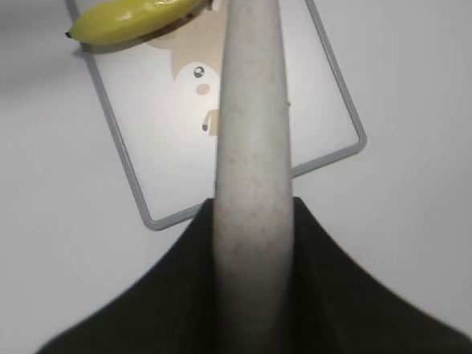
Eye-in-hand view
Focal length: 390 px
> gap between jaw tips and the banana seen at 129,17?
28.8 cm.
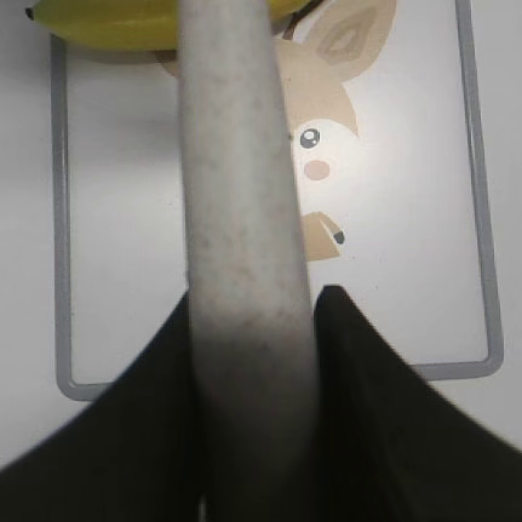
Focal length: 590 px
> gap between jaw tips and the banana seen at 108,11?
21.9 cm.
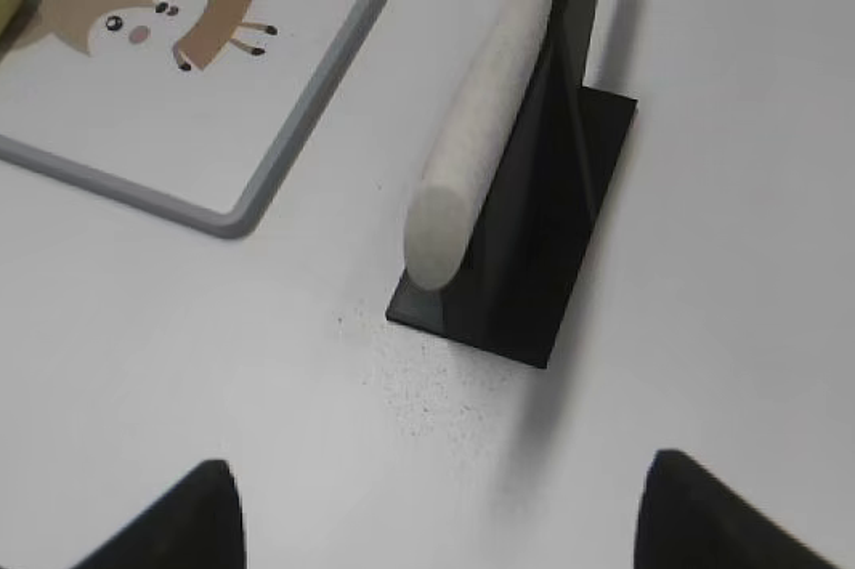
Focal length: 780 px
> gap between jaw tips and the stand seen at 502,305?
24.5 cm.
